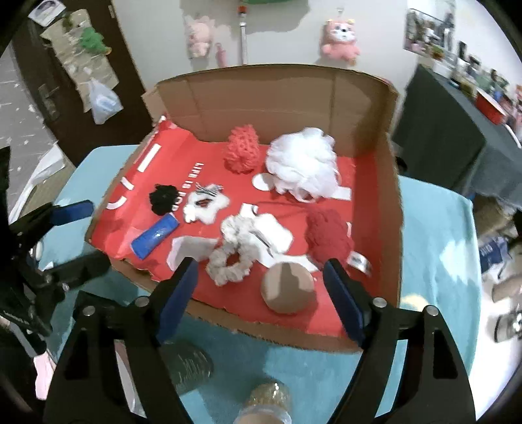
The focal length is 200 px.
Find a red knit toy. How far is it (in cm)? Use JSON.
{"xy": [241, 155], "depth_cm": 25.4}
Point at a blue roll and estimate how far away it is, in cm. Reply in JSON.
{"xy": [151, 237], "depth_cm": 23.7}
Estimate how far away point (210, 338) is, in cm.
17.9
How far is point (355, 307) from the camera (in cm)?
6.9
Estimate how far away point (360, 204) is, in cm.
23.5
